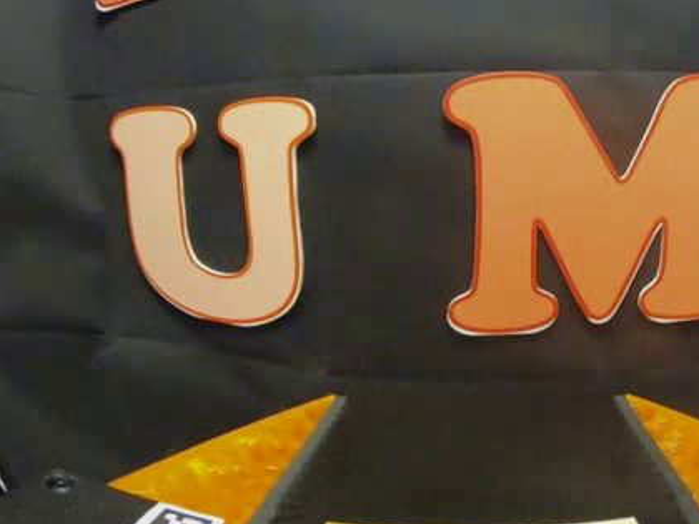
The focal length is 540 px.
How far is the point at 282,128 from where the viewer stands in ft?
1.927

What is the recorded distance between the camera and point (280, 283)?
2.086 ft

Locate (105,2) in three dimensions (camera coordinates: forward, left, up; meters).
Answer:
(0.637, 0.384, 0.393)

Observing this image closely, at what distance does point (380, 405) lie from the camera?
0.647 m

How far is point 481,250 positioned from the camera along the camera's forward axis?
555mm

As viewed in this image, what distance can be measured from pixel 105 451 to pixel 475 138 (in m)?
0.795

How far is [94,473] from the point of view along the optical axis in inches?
30.21

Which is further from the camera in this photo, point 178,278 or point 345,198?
point 178,278

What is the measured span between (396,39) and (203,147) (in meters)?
0.279

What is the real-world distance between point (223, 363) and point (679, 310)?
57.7 cm

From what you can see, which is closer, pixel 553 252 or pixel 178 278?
pixel 553 252

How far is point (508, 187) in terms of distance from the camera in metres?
0.532

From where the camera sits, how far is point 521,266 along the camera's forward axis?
1.796 feet

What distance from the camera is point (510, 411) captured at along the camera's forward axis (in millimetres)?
601

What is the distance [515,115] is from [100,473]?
892 mm

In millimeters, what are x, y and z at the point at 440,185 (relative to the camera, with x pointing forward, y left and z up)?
(556, -96, 92)

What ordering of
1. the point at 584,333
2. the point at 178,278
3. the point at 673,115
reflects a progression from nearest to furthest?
the point at 673,115, the point at 584,333, the point at 178,278

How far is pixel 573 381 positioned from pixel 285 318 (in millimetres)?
349

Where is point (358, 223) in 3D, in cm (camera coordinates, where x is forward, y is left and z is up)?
(59.2, -1.0, 4.8)

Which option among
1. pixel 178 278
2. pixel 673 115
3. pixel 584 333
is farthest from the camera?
pixel 178 278

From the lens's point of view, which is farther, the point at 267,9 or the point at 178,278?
the point at 178,278

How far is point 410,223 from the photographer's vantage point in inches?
22.67

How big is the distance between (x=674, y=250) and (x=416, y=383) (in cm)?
34.4
